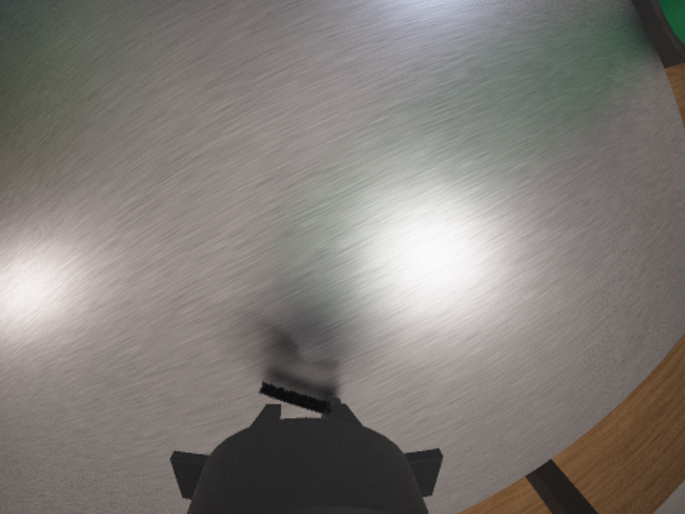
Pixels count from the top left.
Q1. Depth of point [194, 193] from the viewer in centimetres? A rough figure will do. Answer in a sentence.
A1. Point [194, 193] sits about 15 cm away.

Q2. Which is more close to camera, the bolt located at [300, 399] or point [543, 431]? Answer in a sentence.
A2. I'd say the bolt located at [300, 399].

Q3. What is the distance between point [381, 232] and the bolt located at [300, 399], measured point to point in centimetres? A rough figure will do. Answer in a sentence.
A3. I get 10 cm.

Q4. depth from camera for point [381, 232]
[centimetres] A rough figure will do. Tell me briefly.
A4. Maybe 16 cm.

